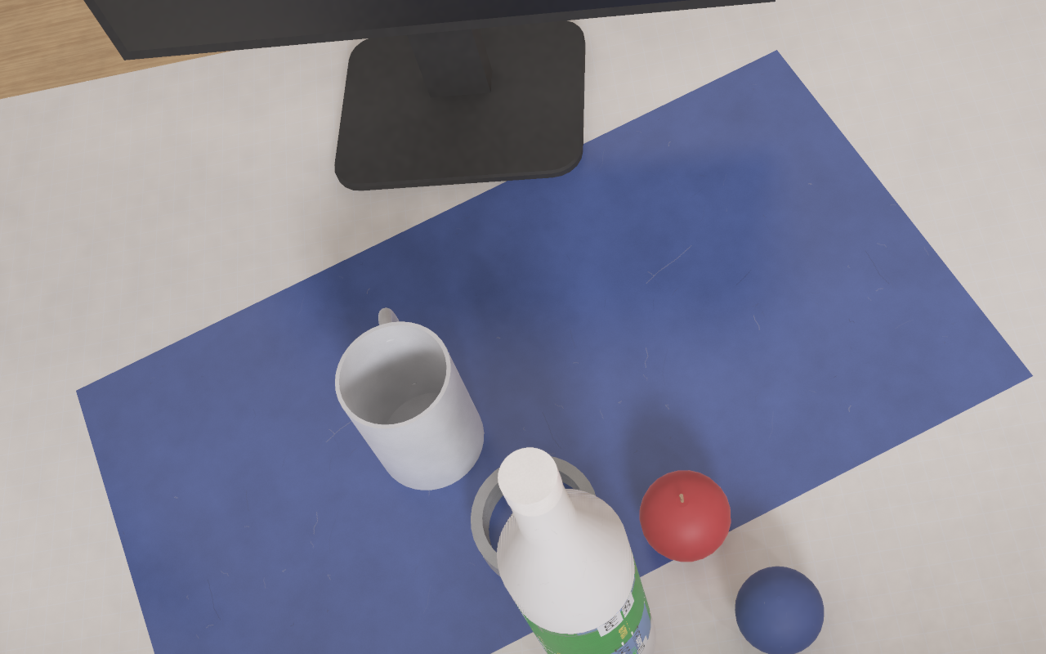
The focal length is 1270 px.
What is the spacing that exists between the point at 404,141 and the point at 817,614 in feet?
1.779

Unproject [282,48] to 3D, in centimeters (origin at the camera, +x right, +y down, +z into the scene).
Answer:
(-22.9, -26.5, 121.0)

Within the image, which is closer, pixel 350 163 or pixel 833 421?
pixel 833 421

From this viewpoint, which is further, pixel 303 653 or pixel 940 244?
pixel 940 244

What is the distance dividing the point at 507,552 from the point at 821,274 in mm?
409

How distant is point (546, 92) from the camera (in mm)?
1115

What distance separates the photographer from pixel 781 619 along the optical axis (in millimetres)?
817

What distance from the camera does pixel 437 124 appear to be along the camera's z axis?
1119mm

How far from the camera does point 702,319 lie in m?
0.992

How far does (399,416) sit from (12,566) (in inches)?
12.77

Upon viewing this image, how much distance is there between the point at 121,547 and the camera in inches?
38.84

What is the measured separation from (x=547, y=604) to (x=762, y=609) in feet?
0.610

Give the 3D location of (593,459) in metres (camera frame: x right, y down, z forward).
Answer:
(0.053, 0.099, 0.952)

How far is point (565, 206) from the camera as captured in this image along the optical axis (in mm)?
1066

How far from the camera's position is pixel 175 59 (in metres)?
2.405

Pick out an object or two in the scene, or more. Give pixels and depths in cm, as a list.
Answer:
- monitor [403,105]: 113.6 cm
- ball [779,611]: 81.7 cm

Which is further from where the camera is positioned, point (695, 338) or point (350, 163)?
point (350, 163)

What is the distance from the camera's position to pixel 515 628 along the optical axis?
901mm
